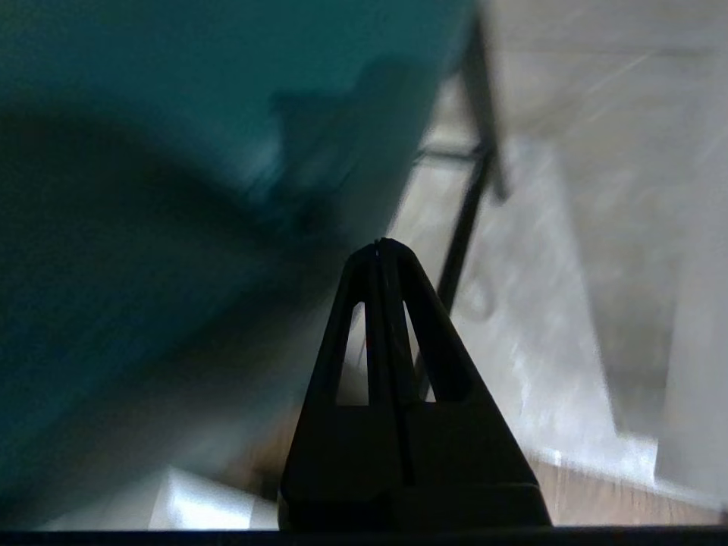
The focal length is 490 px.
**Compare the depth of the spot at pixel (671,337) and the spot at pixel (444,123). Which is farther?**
the spot at pixel (444,123)

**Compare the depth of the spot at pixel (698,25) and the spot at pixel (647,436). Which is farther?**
the spot at pixel (698,25)

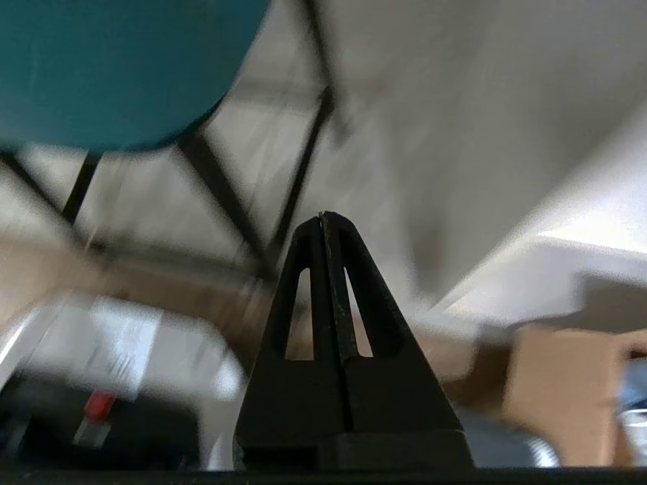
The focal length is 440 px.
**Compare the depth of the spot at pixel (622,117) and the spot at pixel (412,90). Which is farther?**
the spot at pixel (412,90)

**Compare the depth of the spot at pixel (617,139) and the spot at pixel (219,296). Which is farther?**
the spot at pixel (219,296)

